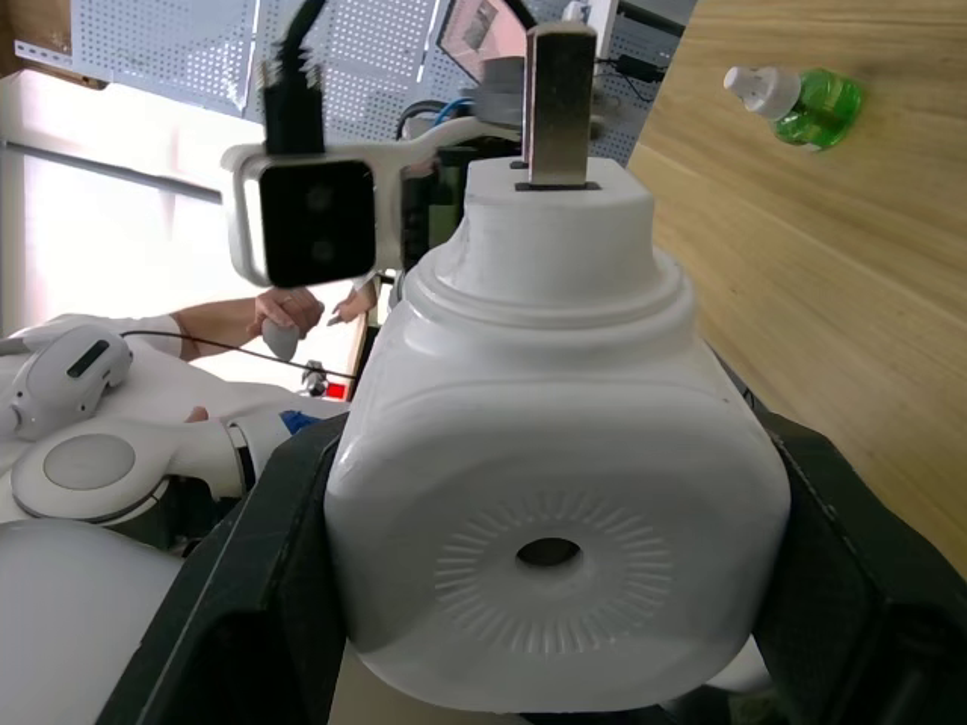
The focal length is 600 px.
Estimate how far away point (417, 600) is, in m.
0.075
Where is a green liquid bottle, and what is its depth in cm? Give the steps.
Location: (810, 106)
Edges: (746, 106), (859, 110)
Size in pixels = sqrt((859 - 746)^2 + (110 - 106)^2) = 113 px
True size ≈ 6.7 cm
Depth = focal length * true size / size in pixels = 600 * 6.7 / 113 = 35.6 cm
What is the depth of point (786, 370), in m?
0.371
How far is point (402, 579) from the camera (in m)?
0.072
